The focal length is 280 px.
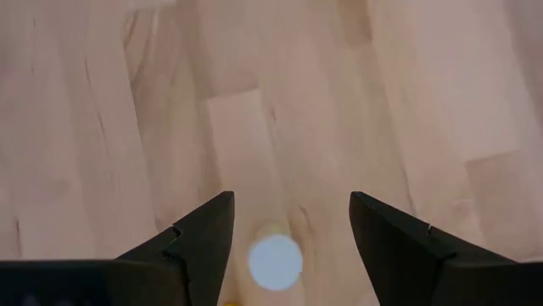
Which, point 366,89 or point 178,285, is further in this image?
point 366,89

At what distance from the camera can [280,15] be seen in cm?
20.9

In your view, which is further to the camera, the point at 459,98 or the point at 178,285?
the point at 459,98

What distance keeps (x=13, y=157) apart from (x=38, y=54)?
7.6 centimetres

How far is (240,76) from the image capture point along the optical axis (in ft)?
0.667

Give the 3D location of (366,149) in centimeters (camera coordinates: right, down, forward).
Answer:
(7.1, -0.4, 20.3)

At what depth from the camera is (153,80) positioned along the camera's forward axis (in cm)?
20.0

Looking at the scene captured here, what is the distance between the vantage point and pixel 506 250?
20.1cm

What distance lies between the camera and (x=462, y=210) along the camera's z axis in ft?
0.662

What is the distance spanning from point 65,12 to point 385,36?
0.241 metres

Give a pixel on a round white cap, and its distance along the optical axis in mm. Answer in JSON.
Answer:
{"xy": [276, 260], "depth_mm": 134}

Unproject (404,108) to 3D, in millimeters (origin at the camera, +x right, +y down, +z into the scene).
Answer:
(101, -35, 207)

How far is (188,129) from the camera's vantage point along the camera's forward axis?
0.198 meters

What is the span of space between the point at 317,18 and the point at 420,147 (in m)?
0.125

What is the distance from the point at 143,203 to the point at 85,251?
0.050m

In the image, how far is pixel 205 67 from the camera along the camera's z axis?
0.665 feet

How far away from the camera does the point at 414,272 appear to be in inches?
2.67
